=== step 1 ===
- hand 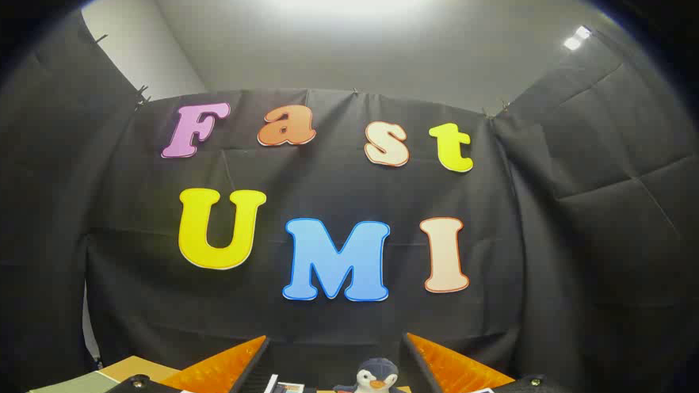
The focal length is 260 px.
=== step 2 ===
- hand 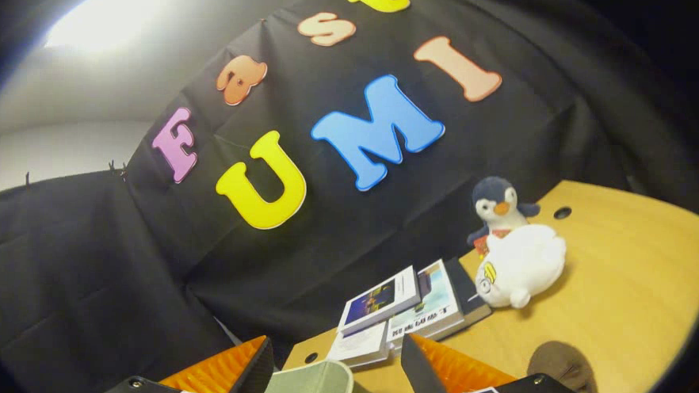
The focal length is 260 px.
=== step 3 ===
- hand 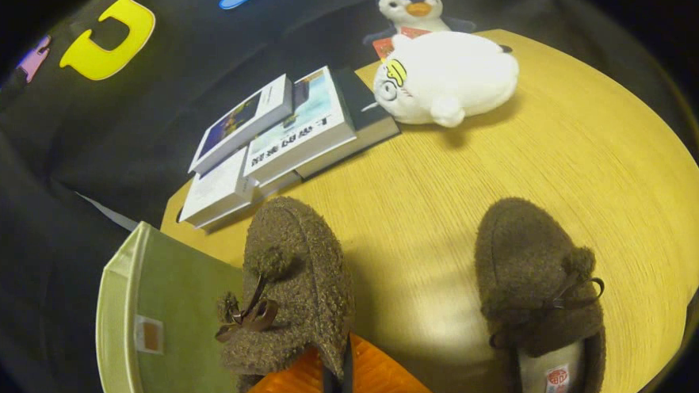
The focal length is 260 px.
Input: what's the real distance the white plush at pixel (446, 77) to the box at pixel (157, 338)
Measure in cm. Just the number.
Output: 41.9
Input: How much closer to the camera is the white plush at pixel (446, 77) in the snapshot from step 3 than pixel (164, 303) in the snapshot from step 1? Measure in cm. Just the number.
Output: 42.3
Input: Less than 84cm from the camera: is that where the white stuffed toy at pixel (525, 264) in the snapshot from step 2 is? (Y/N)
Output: Y
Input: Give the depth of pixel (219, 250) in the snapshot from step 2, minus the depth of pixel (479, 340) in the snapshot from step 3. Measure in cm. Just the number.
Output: 75.8
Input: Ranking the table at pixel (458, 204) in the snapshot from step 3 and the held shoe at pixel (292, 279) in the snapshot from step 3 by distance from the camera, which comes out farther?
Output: table
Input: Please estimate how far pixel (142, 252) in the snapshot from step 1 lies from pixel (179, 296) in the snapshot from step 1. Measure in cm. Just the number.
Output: 24.9
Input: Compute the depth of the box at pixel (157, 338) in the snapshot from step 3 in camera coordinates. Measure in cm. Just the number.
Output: 15.0
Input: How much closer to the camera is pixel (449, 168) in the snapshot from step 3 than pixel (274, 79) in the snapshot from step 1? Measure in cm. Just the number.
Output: 228.8
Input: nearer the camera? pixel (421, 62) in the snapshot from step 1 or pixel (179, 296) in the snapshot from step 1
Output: pixel (179, 296) in the snapshot from step 1
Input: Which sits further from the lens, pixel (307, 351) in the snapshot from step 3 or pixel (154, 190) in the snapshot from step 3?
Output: pixel (154, 190) in the snapshot from step 3
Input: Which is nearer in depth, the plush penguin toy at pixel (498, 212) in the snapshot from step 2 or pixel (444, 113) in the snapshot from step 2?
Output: plush penguin toy at pixel (498, 212) in the snapshot from step 2
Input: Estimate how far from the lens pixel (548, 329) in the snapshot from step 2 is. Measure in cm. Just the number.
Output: 26.9
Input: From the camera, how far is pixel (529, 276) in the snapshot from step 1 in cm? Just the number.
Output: 75.5
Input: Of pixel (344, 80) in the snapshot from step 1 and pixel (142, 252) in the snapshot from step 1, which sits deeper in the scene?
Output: pixel (344, 80) in the snapshot from step 1
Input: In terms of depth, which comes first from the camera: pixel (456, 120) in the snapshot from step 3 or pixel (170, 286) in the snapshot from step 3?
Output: pixel (170, 286) in the snapshot from step 3
